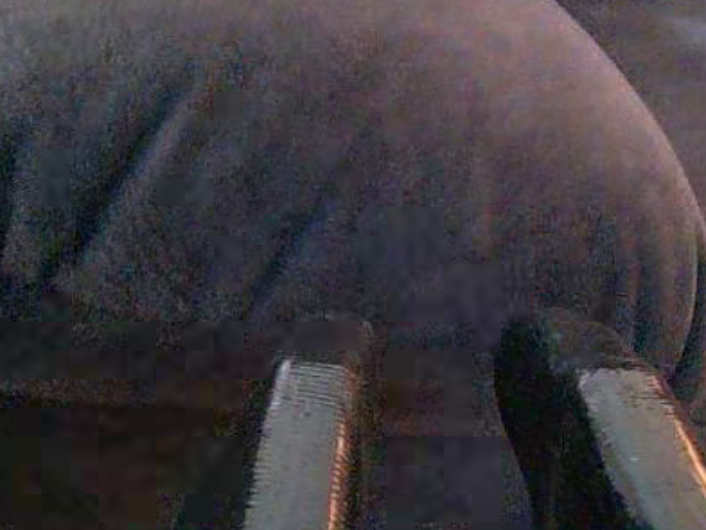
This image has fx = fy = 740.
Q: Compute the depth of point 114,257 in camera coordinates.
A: approx. 16.2 centimeters
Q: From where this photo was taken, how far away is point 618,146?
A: approx. 19.9 centimeters
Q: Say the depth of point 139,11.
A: approx. 16.3 centimeters
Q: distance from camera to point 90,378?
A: approx. 18.2 centimeters
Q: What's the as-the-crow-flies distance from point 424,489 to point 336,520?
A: approx. 23.1 centimeters
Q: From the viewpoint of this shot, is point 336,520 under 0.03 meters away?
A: no
